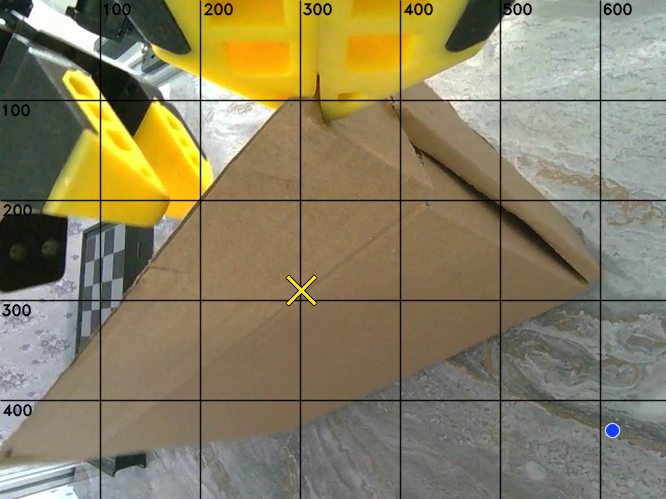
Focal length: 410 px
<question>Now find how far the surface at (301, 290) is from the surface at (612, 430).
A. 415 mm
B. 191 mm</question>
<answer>B</answer>
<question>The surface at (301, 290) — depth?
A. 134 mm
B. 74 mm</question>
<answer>A</answer>
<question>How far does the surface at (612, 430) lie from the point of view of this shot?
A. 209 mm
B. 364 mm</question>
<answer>A</answer>
